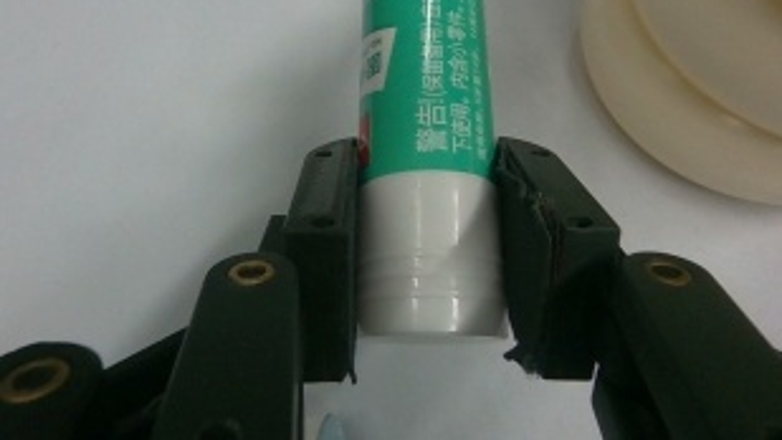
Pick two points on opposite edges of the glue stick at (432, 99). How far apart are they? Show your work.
Actual size: about 2.3 cm
Opposite edges: (363, 99), (489, 99)
Size in pixels = 489 - 363 = 126 px
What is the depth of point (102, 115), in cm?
17.1
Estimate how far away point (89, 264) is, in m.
0.154
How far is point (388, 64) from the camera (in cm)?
9.9
